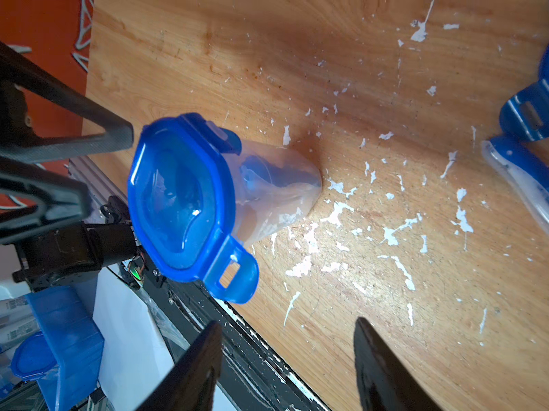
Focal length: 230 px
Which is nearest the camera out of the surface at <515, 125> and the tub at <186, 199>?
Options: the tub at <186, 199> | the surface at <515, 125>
the tub at <186, 199>
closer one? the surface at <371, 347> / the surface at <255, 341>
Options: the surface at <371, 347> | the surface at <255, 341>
the surface at <371, 347>
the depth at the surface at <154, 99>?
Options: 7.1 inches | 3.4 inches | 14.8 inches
14.8 inches
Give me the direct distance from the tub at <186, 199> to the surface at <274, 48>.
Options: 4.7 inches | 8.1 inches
8.1 inches
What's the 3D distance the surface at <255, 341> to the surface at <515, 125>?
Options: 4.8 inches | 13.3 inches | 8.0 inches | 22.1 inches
13.3 inches
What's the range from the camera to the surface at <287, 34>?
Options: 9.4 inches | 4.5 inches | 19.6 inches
9.4 inches
